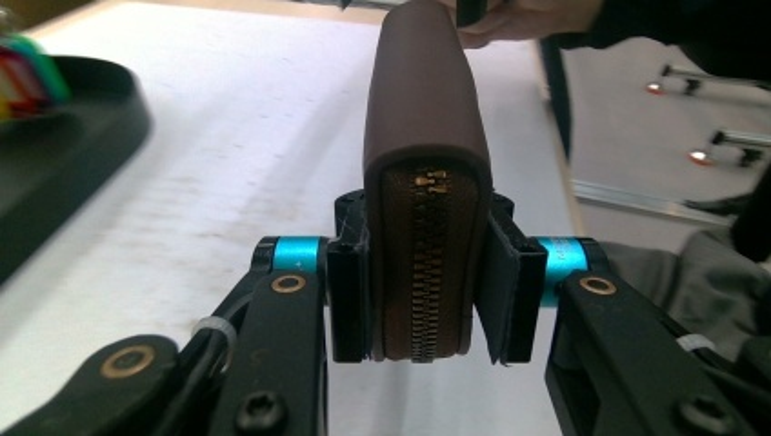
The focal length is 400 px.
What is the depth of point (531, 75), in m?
0.39
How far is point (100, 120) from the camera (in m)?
0.29
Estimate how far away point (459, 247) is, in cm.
8.3
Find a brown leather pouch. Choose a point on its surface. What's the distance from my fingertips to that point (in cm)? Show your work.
Where the fingertips would meet: at (419, 244), depth: about 11.4 cm
Brown leather pouch: at (426, 158), depth: about 7.5 cm
Ahead = object depth - fingertip depth = 7.5 - 11.4 = -3.9 cm
Right of the fingertips: about -0.2 cm
Down from the fingertips: about -1.9 cm
Total distance = sqrt(ahead^2 + right^2 + down^2) = sqrt((-3.9)^2 + (-0.2)^2 + (-1.9)^2) = 4.3 cm
